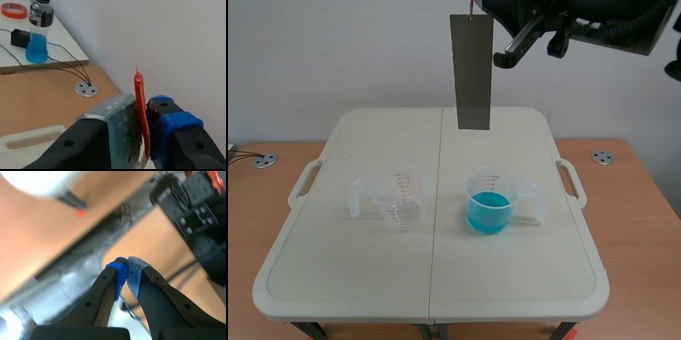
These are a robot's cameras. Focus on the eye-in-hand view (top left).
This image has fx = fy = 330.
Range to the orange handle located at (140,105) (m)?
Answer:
I'd say 0.122m.
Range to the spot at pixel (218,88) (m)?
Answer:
I'd say 0.741m.
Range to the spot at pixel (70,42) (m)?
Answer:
I'd say 1.259m.
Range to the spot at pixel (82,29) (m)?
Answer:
I'd say 1.252m.
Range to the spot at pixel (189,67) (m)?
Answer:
I'd say 0.810m.
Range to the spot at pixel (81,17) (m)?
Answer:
I'd say 1.244m.
